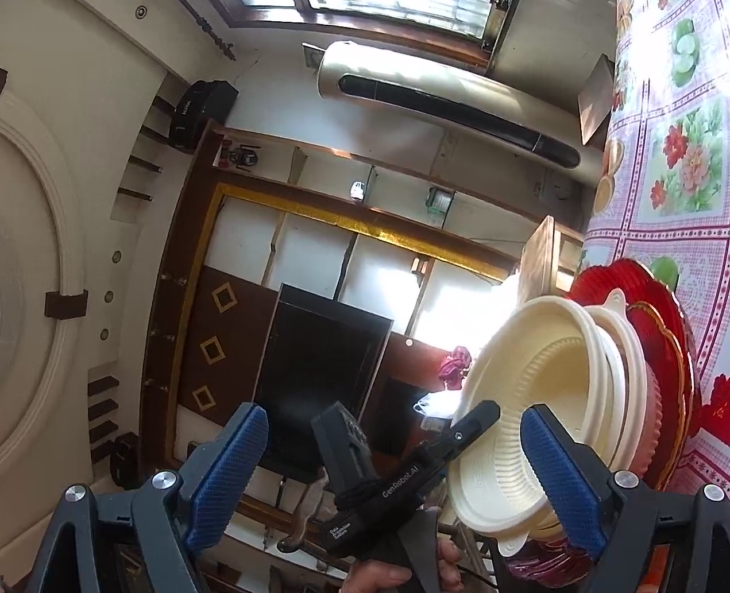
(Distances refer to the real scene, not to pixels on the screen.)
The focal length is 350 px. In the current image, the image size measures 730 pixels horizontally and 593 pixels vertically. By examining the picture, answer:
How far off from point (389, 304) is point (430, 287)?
26.5cm

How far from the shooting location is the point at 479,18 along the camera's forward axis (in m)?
1.403

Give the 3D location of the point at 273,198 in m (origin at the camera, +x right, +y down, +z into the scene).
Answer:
(-0.584, -0.616, 2.127)

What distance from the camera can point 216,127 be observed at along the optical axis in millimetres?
2075

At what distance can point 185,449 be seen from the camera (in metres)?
2.392

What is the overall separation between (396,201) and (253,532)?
284.8cm

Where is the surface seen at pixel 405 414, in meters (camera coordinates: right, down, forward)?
(0.247, 0.728, 2.095)

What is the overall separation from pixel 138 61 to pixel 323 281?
6.764ft

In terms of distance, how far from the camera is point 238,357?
7.377ft

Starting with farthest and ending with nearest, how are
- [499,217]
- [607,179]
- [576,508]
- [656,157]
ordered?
[499,217], [607,179], [656,157], [576,508]

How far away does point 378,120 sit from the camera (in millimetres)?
2046

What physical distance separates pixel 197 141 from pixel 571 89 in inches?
93.78

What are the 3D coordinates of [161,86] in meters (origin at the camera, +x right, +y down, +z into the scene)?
(-1.566, -1.588, 2.004)

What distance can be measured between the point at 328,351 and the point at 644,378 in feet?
6.573

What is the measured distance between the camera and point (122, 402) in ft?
8.264

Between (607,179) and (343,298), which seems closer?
(607,179)

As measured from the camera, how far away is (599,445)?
0.113 metres

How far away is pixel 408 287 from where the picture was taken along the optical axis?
210.5 cm

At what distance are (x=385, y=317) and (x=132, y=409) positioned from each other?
7.809 feet

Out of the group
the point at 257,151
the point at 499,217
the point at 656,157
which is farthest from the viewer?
the point at 257,151

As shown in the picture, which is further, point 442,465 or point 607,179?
point 607,179

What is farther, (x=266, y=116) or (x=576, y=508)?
(x=266, y=116)

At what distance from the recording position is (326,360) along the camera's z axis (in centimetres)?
207.3
